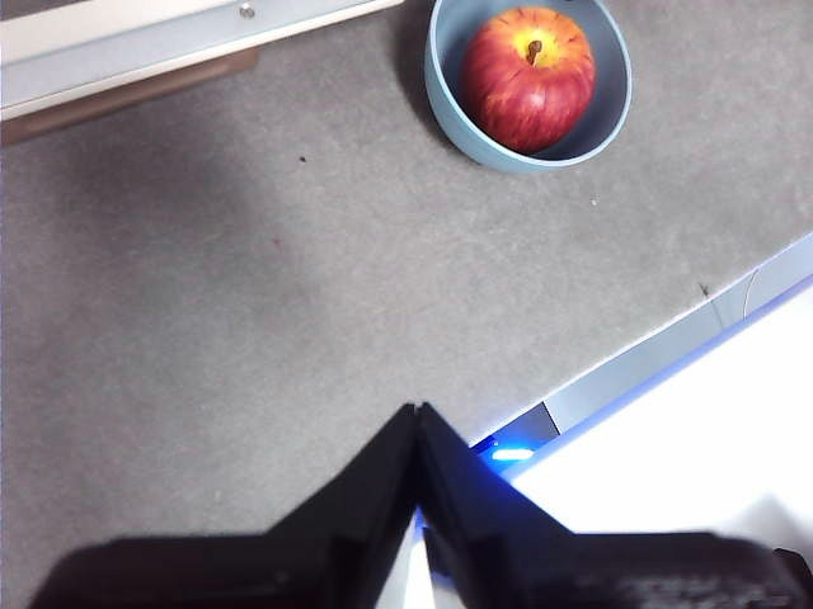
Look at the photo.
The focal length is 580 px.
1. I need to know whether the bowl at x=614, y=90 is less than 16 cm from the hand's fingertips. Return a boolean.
False
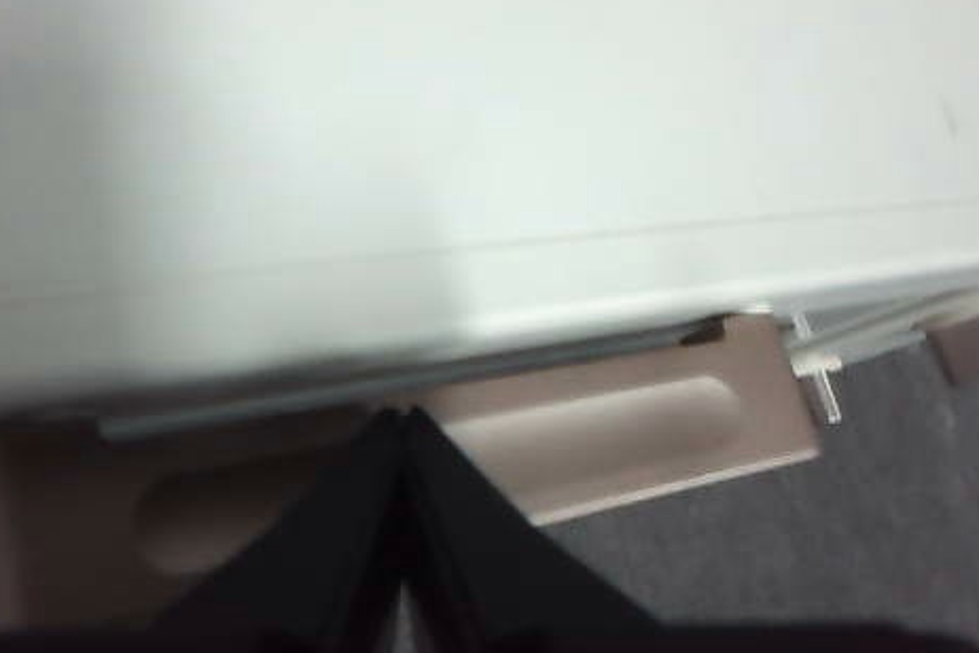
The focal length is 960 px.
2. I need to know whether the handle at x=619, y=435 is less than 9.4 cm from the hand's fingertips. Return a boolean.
True
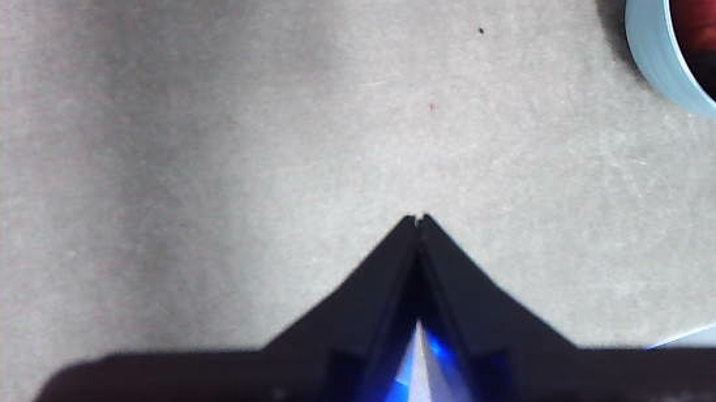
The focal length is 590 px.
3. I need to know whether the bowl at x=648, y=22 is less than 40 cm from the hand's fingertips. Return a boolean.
True
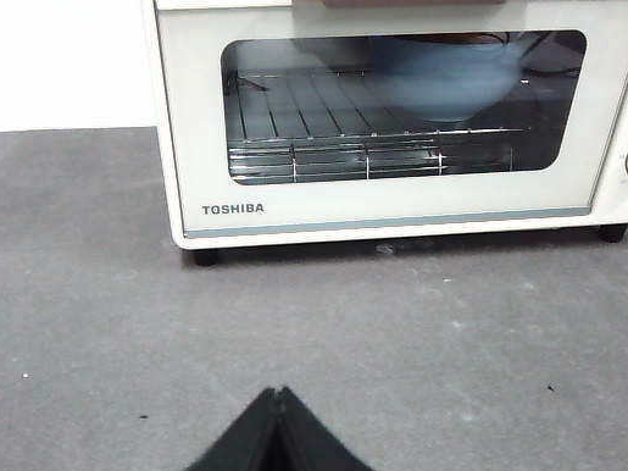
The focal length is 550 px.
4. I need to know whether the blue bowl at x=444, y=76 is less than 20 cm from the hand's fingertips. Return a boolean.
False
